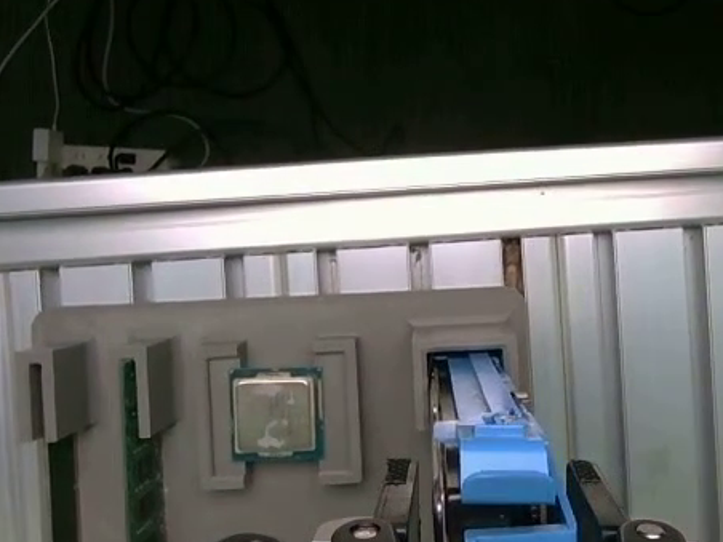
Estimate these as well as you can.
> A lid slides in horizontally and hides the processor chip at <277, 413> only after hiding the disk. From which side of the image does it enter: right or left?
Right.
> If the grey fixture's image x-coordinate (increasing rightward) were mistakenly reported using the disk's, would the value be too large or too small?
Too large.
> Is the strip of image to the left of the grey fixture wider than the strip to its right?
No.
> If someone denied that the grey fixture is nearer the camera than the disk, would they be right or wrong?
Right.
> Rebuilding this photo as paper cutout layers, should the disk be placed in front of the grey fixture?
Yes.
